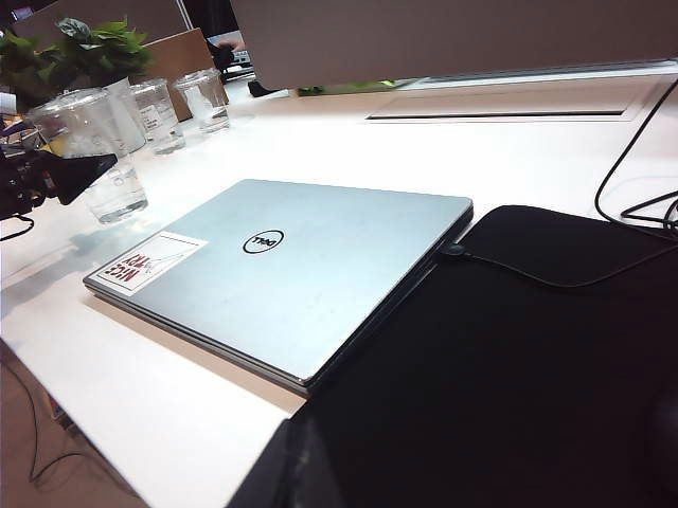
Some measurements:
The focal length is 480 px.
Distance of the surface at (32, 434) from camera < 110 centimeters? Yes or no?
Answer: no
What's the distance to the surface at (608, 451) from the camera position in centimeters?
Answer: 21.6 centimeters
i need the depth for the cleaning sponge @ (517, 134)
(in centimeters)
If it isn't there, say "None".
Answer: None
